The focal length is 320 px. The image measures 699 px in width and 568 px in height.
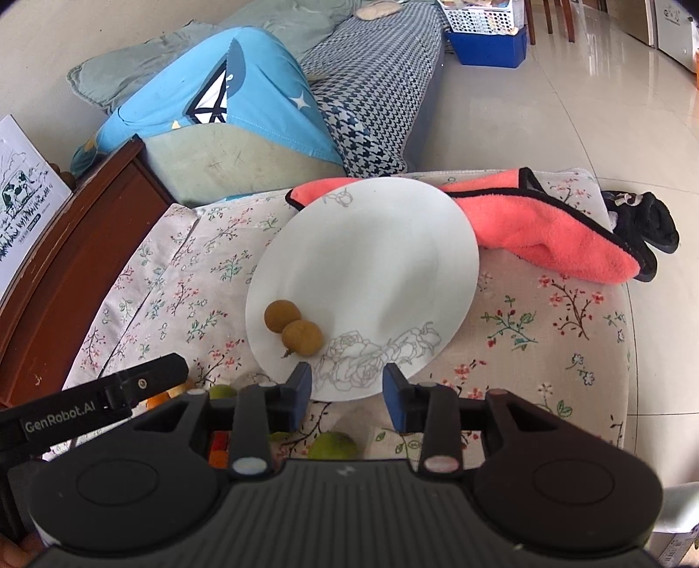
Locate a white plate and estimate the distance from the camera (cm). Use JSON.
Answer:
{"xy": [371, 244], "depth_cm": 27.7}

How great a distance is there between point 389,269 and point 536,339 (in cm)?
12.5

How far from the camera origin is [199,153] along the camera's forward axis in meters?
0.416

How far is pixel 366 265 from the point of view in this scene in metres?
0.270

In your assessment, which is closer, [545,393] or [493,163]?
[545,393]

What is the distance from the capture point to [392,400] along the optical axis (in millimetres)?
105

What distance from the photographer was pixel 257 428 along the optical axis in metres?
0.070

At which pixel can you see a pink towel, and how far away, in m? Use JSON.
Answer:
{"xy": [546, 236], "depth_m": 0.194}

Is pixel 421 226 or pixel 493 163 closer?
pixel 421 226

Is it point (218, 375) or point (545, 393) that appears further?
point (218, 375)

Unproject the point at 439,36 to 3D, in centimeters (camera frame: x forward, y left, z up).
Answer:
(110.8, -44.0, 119.8)

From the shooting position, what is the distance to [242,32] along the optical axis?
26.9 centimetres

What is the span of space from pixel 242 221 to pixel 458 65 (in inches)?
62.01

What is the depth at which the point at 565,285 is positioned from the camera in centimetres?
20.3

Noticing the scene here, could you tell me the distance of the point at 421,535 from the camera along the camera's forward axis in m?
0.039

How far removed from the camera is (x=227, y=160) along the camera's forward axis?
42.0cm

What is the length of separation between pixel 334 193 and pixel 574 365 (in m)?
0.261

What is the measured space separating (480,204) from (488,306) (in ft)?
0.251

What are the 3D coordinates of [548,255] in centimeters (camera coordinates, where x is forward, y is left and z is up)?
(20.4, -15.0, 2.8)
